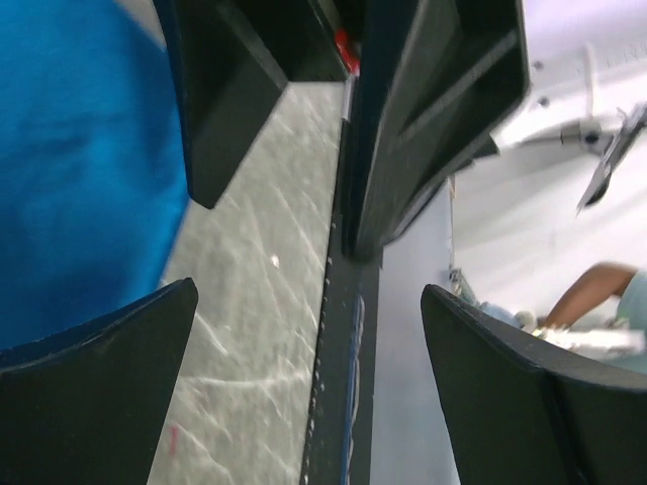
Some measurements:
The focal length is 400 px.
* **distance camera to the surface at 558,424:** 2.5 in.
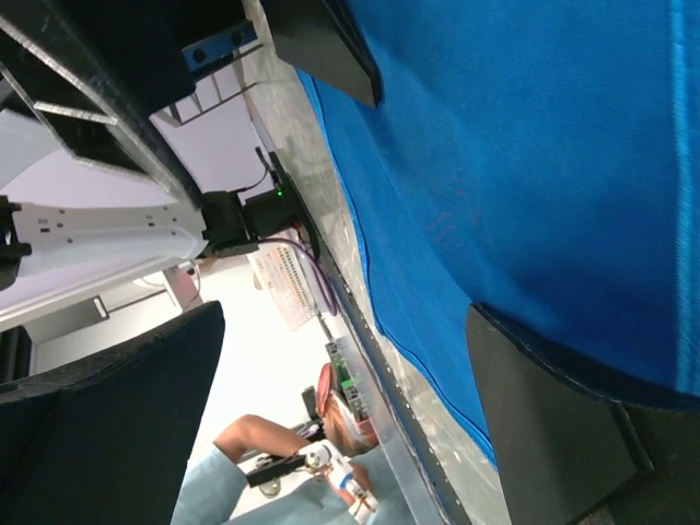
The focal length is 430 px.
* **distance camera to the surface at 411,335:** 9.7 in.
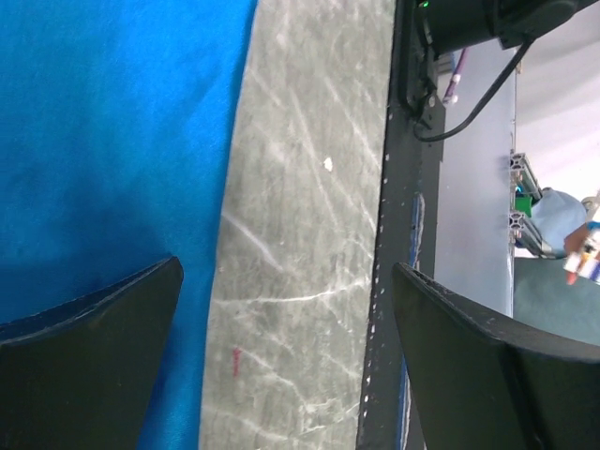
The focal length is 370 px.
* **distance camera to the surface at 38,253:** 4.6 in.
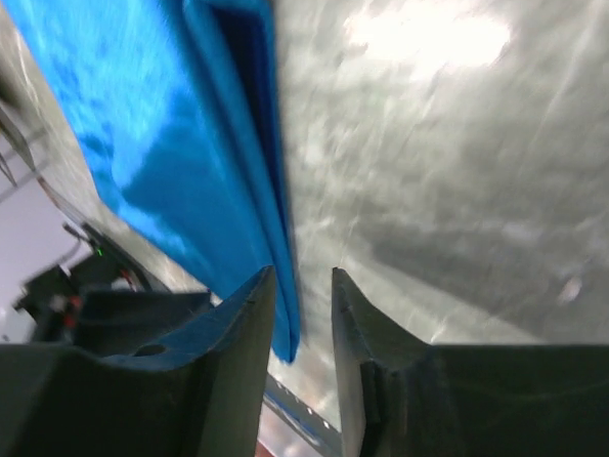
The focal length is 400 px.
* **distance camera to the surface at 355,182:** 5.3 in.
